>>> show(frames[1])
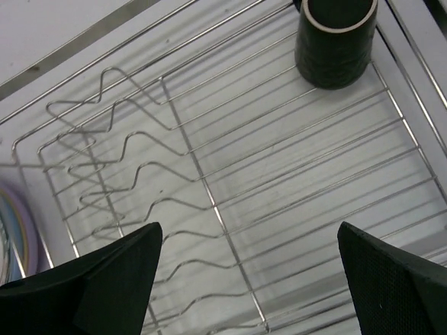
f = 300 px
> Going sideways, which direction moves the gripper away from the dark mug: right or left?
Left
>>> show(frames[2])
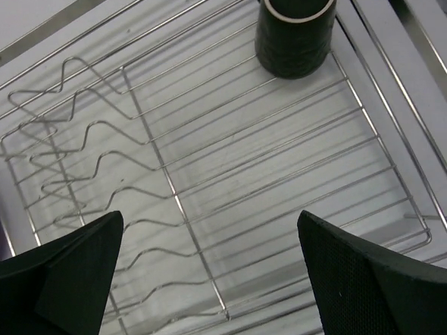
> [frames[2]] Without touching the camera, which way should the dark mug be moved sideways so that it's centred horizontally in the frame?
Left
